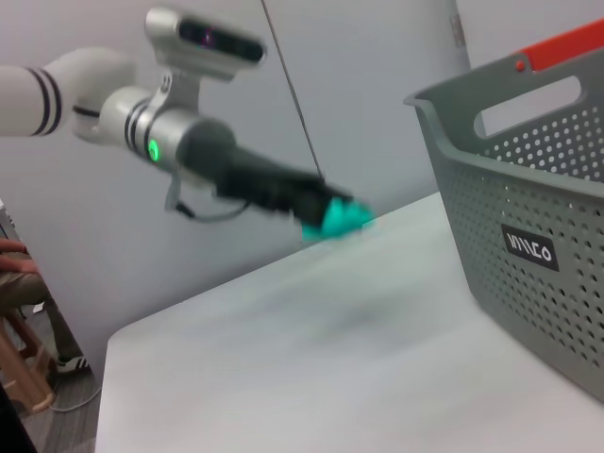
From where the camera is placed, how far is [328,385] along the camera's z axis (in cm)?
49.1

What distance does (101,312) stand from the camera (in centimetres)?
81.5

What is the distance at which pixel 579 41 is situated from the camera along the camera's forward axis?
0.534 metres

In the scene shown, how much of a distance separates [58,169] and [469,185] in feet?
1.836

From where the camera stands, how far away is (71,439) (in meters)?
2.163

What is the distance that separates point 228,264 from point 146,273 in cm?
11.6

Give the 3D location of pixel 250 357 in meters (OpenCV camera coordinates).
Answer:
(-0.059, 0.131, 0.586)

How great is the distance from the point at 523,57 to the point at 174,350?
48.1cm

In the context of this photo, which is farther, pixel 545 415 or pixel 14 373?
pixel 14 373

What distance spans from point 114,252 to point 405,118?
46.3 cm

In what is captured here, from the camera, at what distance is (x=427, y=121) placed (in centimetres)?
43.1

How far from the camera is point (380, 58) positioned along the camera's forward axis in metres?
0.824

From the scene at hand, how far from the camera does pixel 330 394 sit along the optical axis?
47.9 cm

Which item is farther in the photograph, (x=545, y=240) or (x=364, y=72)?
(x=364, y=72)

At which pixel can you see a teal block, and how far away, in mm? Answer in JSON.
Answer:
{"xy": [335, 217], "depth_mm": 467}

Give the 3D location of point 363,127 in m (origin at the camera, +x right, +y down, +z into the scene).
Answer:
(0.083, -0.150, 0.847)

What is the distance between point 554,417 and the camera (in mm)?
372

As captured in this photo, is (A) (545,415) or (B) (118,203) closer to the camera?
(A) (545,415)
